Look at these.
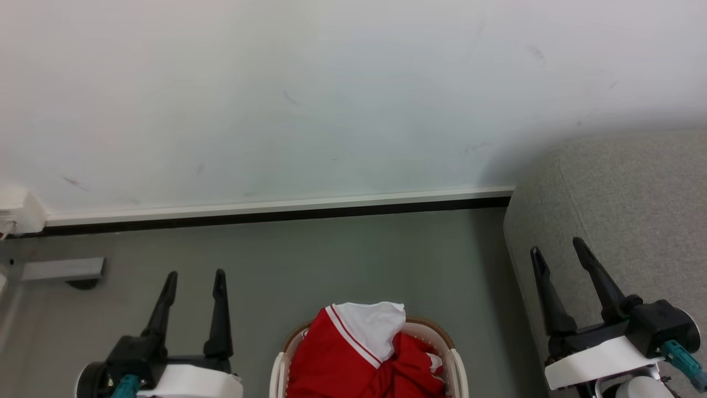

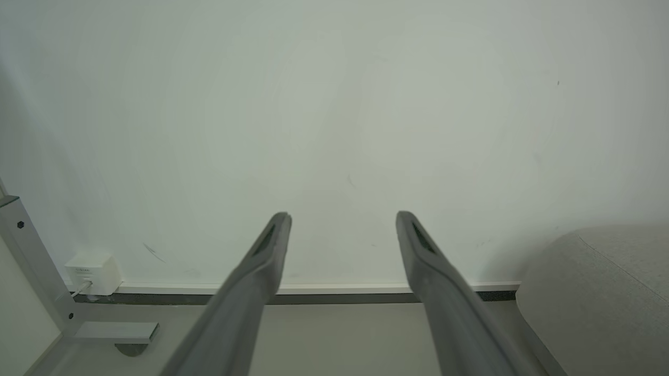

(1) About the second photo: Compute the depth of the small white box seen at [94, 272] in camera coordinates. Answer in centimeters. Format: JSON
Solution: {"result_cm": 58.3}
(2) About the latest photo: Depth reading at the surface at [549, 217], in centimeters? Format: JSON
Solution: {"result_cm": 63.7}
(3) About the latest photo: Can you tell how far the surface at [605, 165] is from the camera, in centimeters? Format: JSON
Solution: {"result_cm": 58.1}
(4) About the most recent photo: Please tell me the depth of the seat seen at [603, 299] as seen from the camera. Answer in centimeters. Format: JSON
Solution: {"result_cm": 40.4}
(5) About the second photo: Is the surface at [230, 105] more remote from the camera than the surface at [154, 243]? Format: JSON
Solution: {"result": false}
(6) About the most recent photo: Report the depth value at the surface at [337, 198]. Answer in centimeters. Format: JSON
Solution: {"result_cm": 58.5}
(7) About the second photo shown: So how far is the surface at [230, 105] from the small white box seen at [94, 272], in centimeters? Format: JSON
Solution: {"result_cm": 51.7}
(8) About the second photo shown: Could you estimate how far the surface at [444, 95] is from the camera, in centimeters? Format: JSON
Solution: {"result_cm": 50.6}
